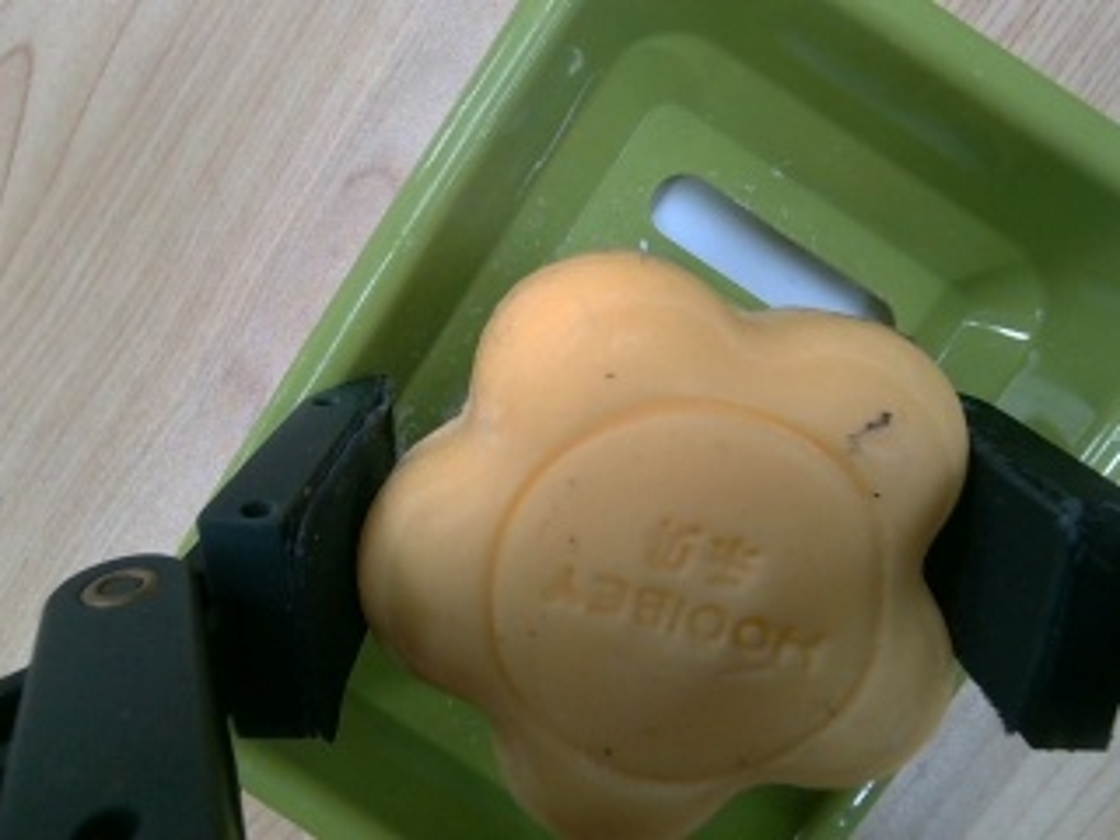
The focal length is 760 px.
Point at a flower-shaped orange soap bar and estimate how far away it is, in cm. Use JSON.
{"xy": [649, 533], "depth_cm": 6.2}
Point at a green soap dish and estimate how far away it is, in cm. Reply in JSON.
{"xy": [960, 190], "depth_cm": 10.2}
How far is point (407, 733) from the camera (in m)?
0.111
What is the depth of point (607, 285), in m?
0.062
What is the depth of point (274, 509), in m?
0.062
